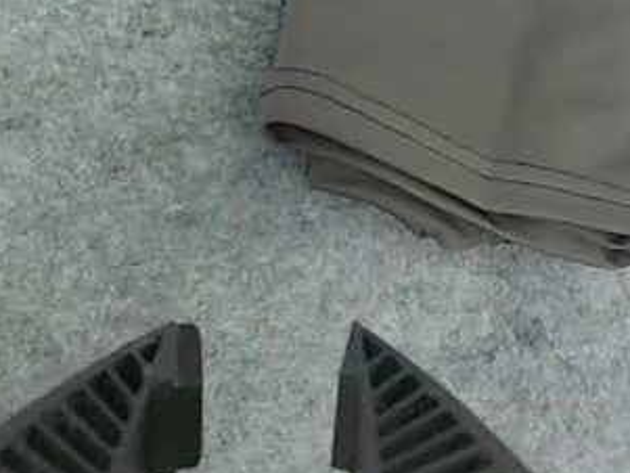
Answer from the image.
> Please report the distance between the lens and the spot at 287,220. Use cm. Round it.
Depth: 32 centimeters.
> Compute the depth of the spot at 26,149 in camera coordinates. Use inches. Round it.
About 11 inches.
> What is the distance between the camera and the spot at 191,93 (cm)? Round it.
Its depth is about 31 centimeters.
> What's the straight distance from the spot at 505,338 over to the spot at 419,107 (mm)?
About 93 millimeters apart.
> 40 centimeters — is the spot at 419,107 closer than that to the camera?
Yes.
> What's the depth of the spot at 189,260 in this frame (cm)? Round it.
It's roughly 30 centimeters from the lens.
